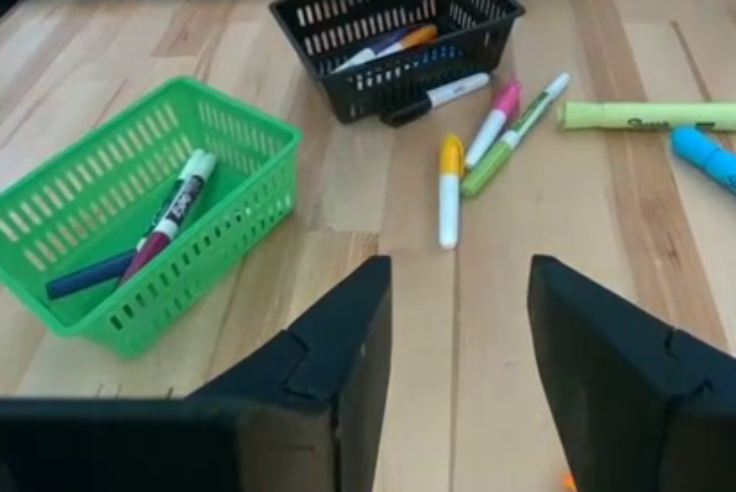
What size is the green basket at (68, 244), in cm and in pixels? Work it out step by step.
True span: about 15.3 cm
Opposite edges: (26, 307), (243, 104)
Span in pixels = sqrt((243 - 26)^2 + (307 - 104)^2) = 297 px
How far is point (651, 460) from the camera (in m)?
0.064
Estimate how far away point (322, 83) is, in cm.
37.3
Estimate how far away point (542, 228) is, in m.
0.335
